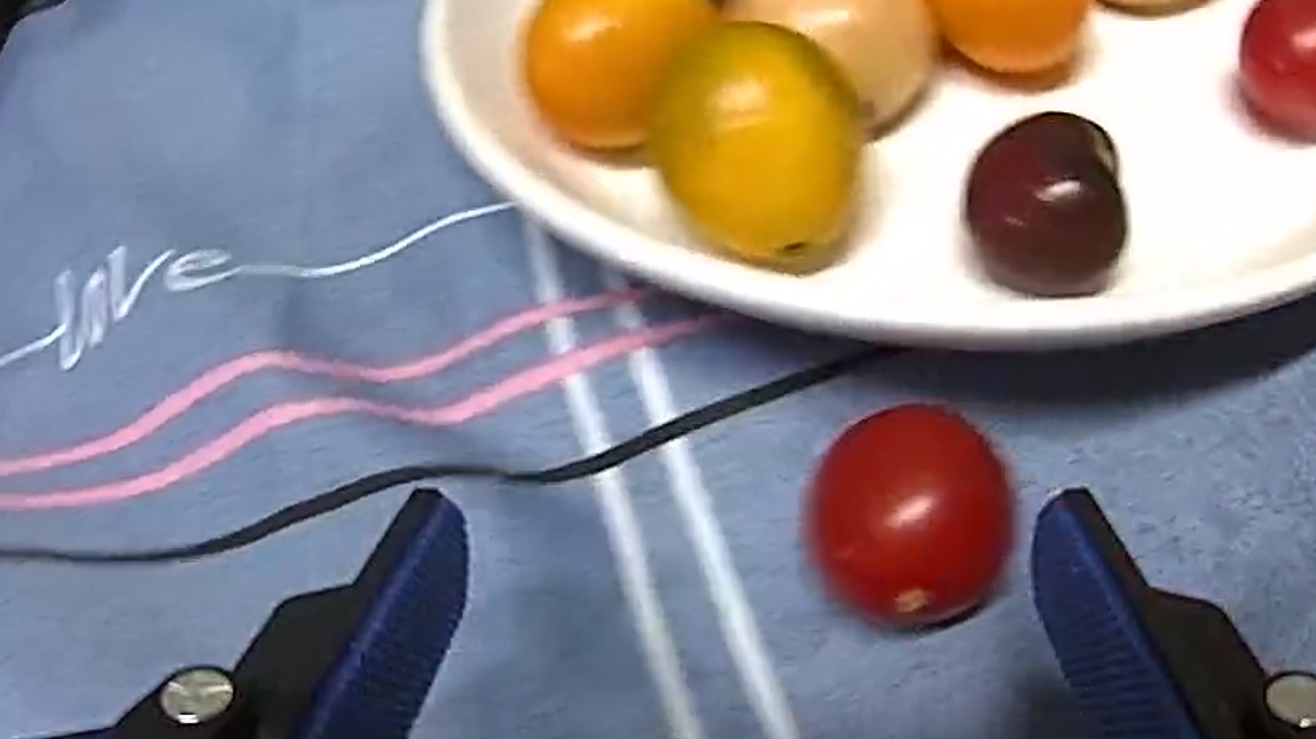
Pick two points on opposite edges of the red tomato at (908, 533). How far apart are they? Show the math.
Actual size ≈ 3.1 cm
Opposite edges: (908, 405), (908, 627)
Apparent size = 627 - 405 = 222 px
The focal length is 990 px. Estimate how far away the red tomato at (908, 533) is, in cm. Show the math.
Depth = focal length * actual size / apparent size = 990 * 3.1 / 222 = 13.8 cm
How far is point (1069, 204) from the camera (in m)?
0.151
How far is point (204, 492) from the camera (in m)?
0.170
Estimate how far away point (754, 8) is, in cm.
19.3
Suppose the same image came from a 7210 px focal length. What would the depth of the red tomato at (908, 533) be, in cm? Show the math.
Depth = focal length * actual size / apparent size = 7210 * 3.1 / 222 = 100.7 cm
